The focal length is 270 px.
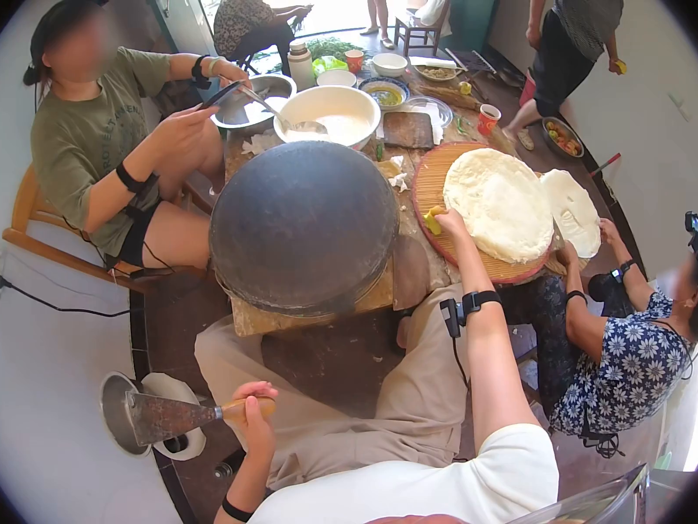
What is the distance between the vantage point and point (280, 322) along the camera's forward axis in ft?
1.827

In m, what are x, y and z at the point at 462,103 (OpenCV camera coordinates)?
(0.390, -0.533, 0.743)

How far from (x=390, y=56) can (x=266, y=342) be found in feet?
3.960

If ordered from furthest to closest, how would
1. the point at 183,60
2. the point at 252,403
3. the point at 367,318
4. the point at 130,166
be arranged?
the point at 367,318 → the point at 183,60 → the point at 130,166 → the point at 252,403

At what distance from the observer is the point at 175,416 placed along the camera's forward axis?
22.6 centimetres

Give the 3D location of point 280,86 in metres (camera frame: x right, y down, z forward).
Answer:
(-0.224, -0.582, 0.739)

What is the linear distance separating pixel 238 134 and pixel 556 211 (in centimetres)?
109.3

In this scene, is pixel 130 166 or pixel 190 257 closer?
pixel 130 166

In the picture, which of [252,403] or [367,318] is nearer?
[252,403]

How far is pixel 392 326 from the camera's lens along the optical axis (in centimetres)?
97.0

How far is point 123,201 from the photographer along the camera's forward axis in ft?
1.183

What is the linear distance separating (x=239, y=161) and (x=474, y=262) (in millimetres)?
687

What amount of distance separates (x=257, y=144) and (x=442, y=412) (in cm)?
82.3

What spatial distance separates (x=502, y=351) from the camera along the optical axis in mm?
308

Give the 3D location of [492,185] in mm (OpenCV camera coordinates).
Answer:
(382, -200, 623)

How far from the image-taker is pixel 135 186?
1.275 feet

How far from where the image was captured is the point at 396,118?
2.434ft

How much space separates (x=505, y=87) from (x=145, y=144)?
7.471ft

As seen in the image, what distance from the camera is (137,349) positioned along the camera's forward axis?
79.7 cm

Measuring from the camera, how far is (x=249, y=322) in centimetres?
55.6

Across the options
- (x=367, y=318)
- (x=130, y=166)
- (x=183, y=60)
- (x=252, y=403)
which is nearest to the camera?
(x=252, y=403)

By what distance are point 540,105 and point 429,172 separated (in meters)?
0.884

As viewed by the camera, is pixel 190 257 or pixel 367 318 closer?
pixel 190 257
